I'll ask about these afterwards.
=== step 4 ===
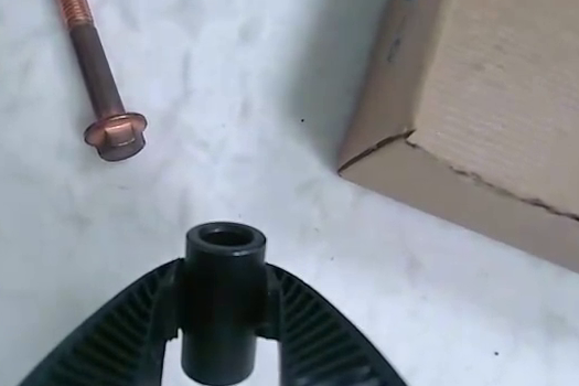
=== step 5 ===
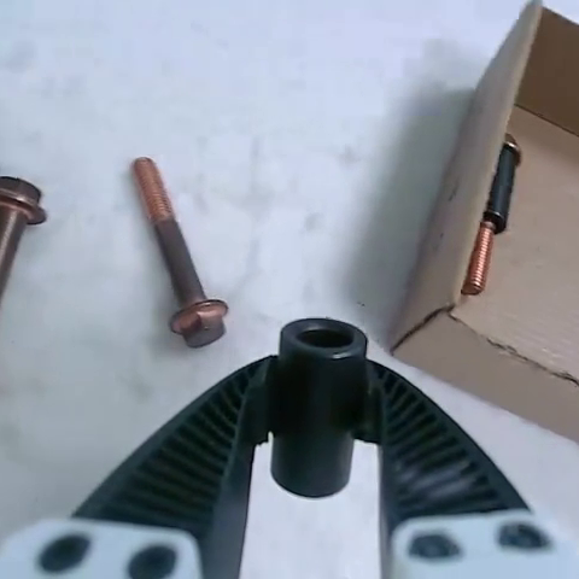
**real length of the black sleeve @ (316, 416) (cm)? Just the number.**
4.1

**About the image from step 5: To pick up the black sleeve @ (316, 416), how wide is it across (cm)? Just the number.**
2.2

